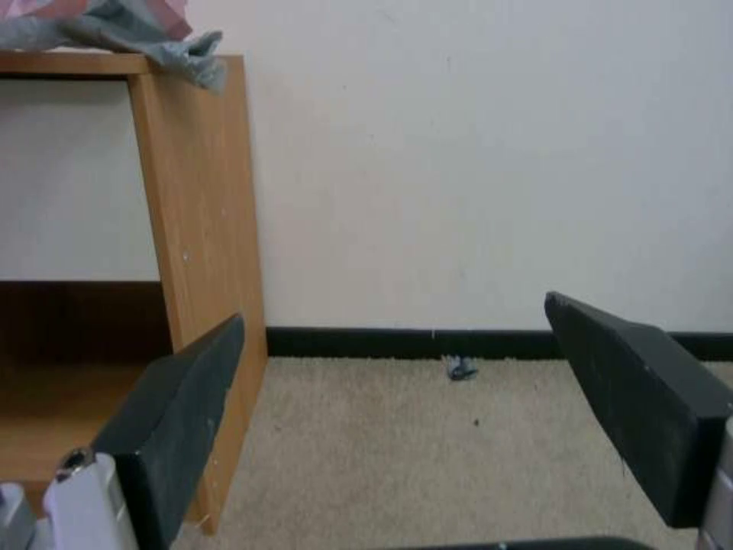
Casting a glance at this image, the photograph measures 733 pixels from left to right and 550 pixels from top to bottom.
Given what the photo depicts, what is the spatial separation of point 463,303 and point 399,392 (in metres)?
0.218

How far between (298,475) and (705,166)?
90.4 cm

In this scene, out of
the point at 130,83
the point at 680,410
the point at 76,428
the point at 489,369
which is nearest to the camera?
the point at 680,410

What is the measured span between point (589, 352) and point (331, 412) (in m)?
0.618

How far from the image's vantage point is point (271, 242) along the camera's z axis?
75.9 centimetres

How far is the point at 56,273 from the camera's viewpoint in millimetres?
399

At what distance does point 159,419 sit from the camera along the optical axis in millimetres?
79

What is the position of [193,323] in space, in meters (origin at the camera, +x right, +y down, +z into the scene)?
(-0.215, 0.046, 0.455)

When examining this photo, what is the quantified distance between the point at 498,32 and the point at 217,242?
543mm

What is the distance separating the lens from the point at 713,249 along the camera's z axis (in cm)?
80.6

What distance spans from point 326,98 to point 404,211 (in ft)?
0.724

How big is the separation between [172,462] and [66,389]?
2.201ft

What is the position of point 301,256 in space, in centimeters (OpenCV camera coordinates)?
(-13.8, -2.8, 77.2)

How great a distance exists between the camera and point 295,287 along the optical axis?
795mm

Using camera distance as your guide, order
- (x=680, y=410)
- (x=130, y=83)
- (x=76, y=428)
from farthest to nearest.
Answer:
(x=76, y=428) → (x=130, y=83) → (x=680, y=410)

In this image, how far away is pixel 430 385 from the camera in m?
0.749

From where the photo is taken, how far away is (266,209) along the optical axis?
0.736 metres

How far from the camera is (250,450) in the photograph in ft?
1.997

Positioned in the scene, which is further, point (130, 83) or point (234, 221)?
point (234, 221)

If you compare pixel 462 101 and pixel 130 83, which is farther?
pixel 462 101

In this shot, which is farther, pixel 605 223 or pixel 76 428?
pixel 605 223

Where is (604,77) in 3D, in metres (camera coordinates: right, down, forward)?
(0.439, -0.273, 0.681)

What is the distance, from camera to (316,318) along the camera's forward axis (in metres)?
0.821
